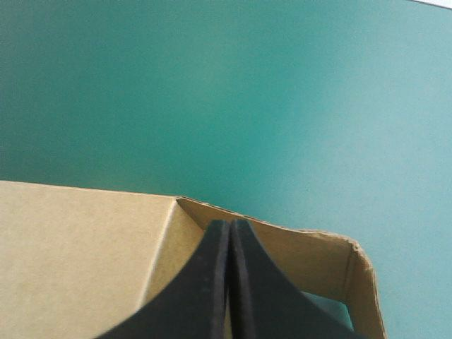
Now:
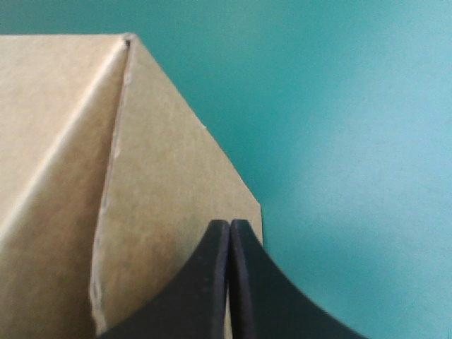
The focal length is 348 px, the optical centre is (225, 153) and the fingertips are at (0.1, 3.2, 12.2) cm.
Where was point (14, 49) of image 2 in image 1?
[110, 201]
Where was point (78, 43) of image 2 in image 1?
[150, 200]
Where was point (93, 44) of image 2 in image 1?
[159, 201]
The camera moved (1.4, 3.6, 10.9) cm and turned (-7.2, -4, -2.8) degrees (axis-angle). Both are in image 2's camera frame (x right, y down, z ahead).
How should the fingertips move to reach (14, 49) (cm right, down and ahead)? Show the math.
Match in image 1: (110, 201)
Lens distortion: small
Without the rotation = (110, 201) rotated by (7.2, 4, 2.8) degrees = (136, 152)
Parallax in x = 136 - 14 = 122 px
Pixels from centre = 136 - 225 = -89 px
Depth = (focal length · move right - pixels from centre · move ahead) / parallax = (348 · 1.4 - (-89) · 10.9) / 122 = (487.2 - (-970.1)) / 122 = 1457.3 / 122 = 11.9 cm
Right of the camera = (x - centre x) · depth / focal length = (14 - 225) · 11.9 / 348 = -7.2 cm
Down from the camera = (y - centre y) · depth / focal length = (49 - 153) · 11.9 / 348 = -3.6 cm
From the fingertips = (right, down, depth) - fingertips = (-7.2, -3.6, 11.9) - (0.1, 3.2, 12.2) = (-7.3, -6.8, -0.3) cm
Between the fingers? no
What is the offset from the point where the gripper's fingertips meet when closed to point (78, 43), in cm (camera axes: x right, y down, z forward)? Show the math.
Match in image 1: (150, 200)
Lens distortion: small
Without the rotation = (150, 200) rotated by (7.2, 4, 2.8) degrees = (175, 153)
Parallax in y = 153 - 43 = 110 px
Pixels from centre = 153 - 153 = 0 px
Depth = (focal length · move down - pixels from centre · move ahead) / parallax = (348 · 3.6 - 0 · 10.9) / 110 = (1252.8 - 0) / 110 = 1252.8 / 110 = 11.4 cm
Right of the camera = (x - centre x) · depth / focal length = (78 - 225) · 11.4 / 348 = -4.8 cm
Down from the camera = (y - centre y) · depth / focal length = (43 - 153) · 11.4 / 348 = -3.6 cm
From the fingertips = (right, down, depth) - fingertips = (-4.8, -3.6, 11.4) - (0.1, 3.2, 12.2) = (-4.9, -6.8, -0.8) cm
Between the fingers? no
